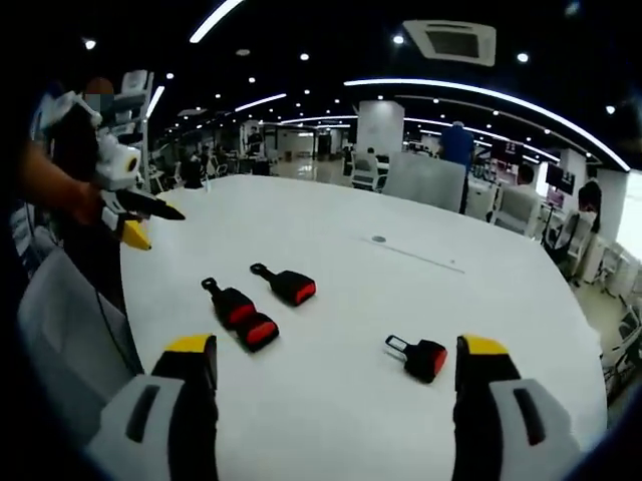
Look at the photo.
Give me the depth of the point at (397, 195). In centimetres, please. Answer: The depth is 116.0 cm.
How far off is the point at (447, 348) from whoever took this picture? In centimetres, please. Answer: The depth is 25.3 cm.
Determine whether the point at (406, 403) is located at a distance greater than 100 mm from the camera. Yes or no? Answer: Yes.
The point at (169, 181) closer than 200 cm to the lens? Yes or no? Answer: No.
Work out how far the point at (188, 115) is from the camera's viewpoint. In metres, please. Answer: 4.502 m, roughly.
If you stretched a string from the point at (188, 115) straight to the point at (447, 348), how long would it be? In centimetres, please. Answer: My estimate is 747.6 cm.
